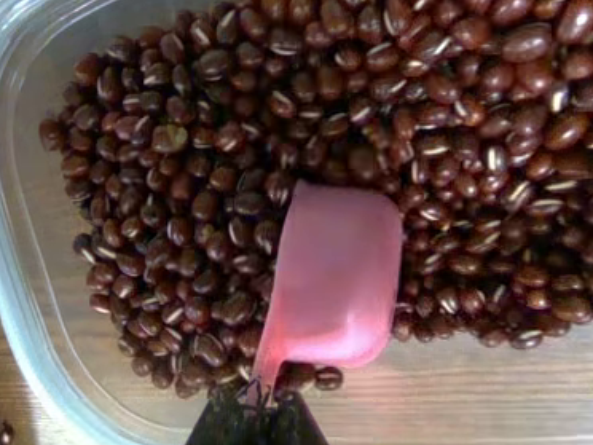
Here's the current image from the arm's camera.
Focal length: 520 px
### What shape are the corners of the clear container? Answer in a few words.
Rounded corners

### From this vantage point, how far off is pixel [86, 123]?
12.6 cm.

### distance camera pixel [432, 192]
11.8 cm.

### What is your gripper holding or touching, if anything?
My gripper is holding the handle of a pink scoop.

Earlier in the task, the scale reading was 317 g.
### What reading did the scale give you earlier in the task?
The scale reading earlier was 317 g.

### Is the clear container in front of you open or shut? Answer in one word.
Open

